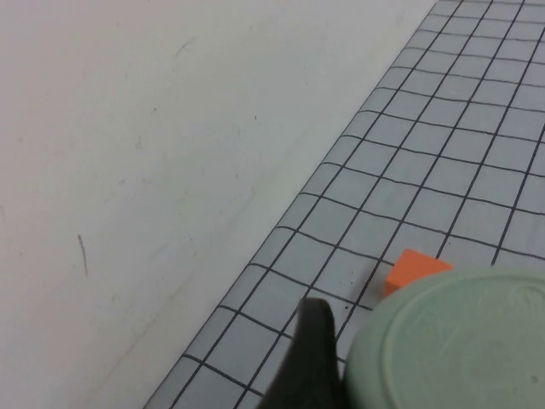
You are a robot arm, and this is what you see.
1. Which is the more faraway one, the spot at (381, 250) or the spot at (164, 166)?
The spot at (381, 250).
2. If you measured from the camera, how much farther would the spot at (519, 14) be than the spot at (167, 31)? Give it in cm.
37.8 cm.
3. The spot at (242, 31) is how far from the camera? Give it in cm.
37.7 cm.
